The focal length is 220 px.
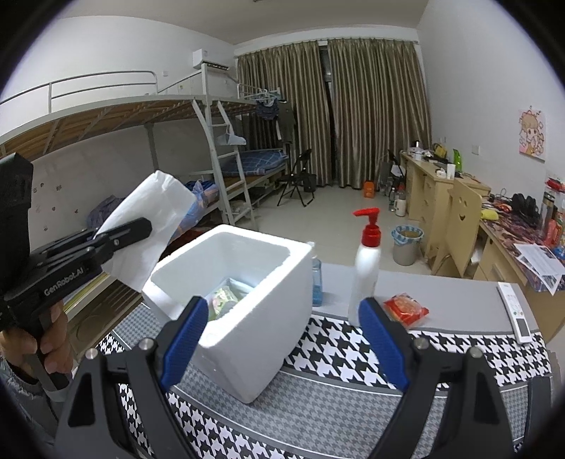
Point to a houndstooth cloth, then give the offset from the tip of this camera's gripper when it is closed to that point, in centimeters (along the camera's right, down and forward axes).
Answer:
(353, 353), offset (10.9, 14.0, 16.3)

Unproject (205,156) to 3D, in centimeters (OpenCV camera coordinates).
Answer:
(-120.3, -130.2, 303.7)

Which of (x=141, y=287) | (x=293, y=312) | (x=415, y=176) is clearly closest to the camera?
(x=141, y=287)

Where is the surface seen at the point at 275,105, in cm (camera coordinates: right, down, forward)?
(-10.0, -186.2, 258.1)

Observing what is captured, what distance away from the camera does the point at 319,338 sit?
0.33 metres

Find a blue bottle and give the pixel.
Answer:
(317, 282)

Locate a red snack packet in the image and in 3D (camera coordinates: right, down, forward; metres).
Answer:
(406,307), at (0.219, 0.119, 0.326)

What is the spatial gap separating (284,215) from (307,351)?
2505mm

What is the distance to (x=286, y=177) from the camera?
3250 mm

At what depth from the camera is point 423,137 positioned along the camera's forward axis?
2.67 metres

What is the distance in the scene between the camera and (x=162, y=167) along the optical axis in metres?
2.34

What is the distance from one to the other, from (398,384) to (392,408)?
9.40 inches

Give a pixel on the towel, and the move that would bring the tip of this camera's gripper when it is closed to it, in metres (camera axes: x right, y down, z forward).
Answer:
(159, 212), offset (-0.112, -0.062, 0.041)

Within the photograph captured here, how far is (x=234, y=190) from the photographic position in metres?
2.25

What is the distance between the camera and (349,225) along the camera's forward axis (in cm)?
234.9

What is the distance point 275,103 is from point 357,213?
296.4 cm

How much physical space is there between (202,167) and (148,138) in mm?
1072

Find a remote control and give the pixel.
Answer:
(516,311)

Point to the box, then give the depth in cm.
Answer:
[247, 346], 19.3 cm

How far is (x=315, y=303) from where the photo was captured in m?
0.40

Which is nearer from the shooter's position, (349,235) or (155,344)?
(155,344)

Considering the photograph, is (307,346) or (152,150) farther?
(152,150)

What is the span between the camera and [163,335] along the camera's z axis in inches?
3.05
